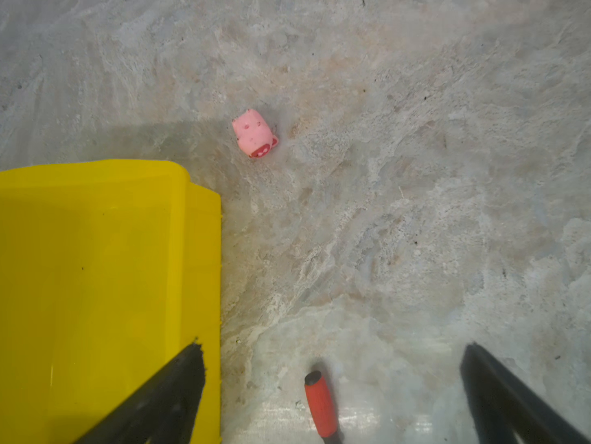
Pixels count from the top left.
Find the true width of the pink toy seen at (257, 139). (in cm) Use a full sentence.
The true width of the pink toy seen at (257, 139) is 3 cm.
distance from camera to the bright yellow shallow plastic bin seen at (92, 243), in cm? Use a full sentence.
In this image, the depth of the bright yellow shallow plastic bin seen at (92, 243) is roughly 27 cm.
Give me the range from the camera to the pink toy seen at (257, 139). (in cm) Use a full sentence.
The range from the camera to the pink toy seen at (257, 139) is 24 cm.
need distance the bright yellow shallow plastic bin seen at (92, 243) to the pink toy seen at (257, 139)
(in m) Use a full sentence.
Taking depth into account, the bright yellow shallow plastic bin seen at (92, 243) and the pink toy seen at (257, 139) are 0.19 m apart.
